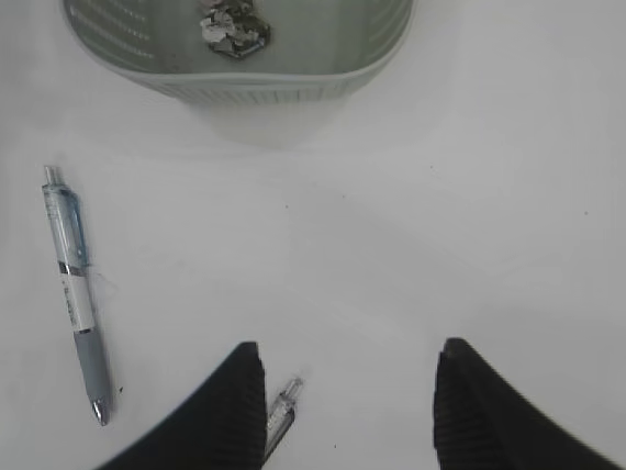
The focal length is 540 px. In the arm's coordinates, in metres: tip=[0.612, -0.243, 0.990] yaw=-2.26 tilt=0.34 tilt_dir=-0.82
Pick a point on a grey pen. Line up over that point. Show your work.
Grey pen: pixel (281, 414)
Where the gripper would land: (327, 253)
Error right in the picture ≈ -0.027 m
Error up in the picture ≈ -0.093 m
Picture right, in the arm's axes = (cos(yaw), sin(yaw)) = (cos(-2.26), sin(-2.26)) = (-0.636, -0.772)
Picture up, in the arm's axes = (-sin(yaw), cos(yaw)) = (0.772, -0.636)
Move = error right · picture right + error up · picture up = -0.027 · (-0.636, -0.772) + (-0.093) · (0.772, -0.636) = (-0.055, 0.080) m
Target = tip + move = (0.612, -0.243) + (-0.055, 0.080) = (0.557, -0.163) m
Distance to move = √((-0.055)² + 0.080²) = 0.097 m
Lined up to begin with (within 0.02 m)? 0.097 ≥ 0.02, so no
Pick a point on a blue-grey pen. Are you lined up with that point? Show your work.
Blue-grey pen: pixel (59, 200)
Where the gripper would land: (327, 253)
Error right in the picture ≈ -0.150 m
Error up in the picture ≈ 0.032 m
Picture right, in the arm's axes = (cos(yaw), sin(yaw)) = (cos(-2.26), sin(-2.26)) = (-0.636, -0.772)
Picture up, in the arm's axes = (-sin(yaw), cos(yaw)) = (0.772, -0.636)
Move = error right · picture right + error up · picture up = -0.150 · (-0.636, -0.772) + 0.032 · (0.772, -0.636) = (0.120, 0.095) m
Target = tip + move = (0.612, -0.243) + (0.120, 0.095) = (0.732, -0.148) m
Distance to move = √(0.120² + 0.095²) = 0.153 m
Lined up (within 0.02 m)? 0.153 ≥ 0.02, so no
